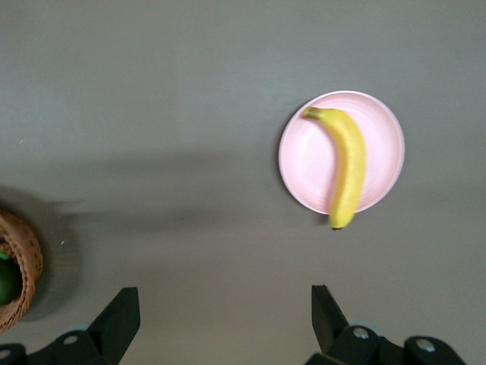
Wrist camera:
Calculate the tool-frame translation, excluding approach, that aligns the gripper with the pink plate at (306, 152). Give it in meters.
right 0.114m, up 0.073m

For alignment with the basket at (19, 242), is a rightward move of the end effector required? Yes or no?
no

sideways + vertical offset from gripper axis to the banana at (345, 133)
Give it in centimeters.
right 16.4cm, up 10.2cm

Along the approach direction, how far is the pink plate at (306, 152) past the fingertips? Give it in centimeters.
32.5cm

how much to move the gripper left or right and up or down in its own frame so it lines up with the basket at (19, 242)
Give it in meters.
left 0.323m, down 0.060m

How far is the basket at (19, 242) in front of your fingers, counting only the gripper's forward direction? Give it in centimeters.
26.8cm

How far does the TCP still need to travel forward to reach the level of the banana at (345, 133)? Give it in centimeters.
28.7cm

